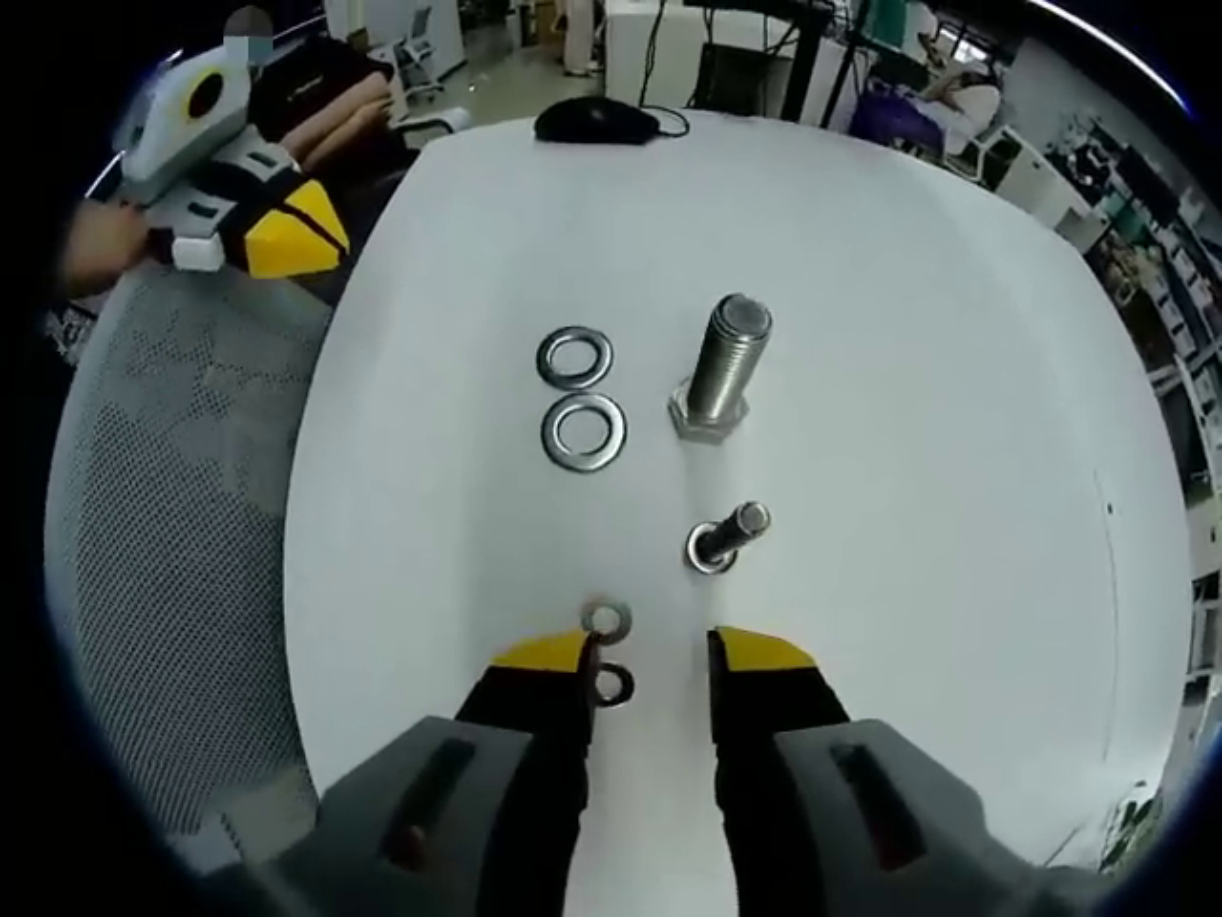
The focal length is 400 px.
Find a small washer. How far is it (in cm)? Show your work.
Location: (566, 335)
Edges: (537, 359), (611, 359)
Apparent size = 611 - 537 = 74 px
True size ≈ 3.5 cm
Depth = focal length · true size / apparent size = 400 · 3.5 / 74 = 18.9 cm
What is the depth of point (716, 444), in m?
0.168
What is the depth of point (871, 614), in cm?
14.3
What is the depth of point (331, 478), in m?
0.156
